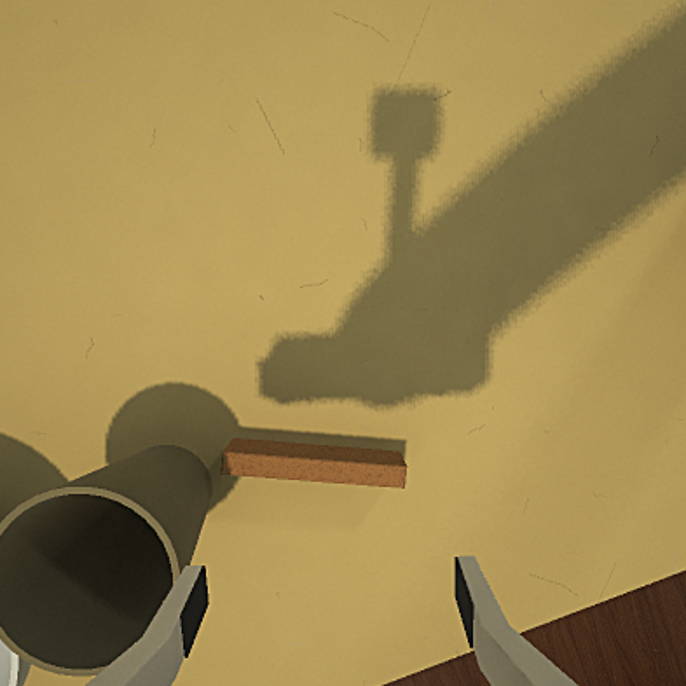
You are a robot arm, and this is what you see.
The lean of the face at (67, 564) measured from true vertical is 7°.
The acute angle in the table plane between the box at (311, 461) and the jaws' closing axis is 7°.
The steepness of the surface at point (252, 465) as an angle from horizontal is 1°.
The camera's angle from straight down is 4°.
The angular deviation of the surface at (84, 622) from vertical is 7°.
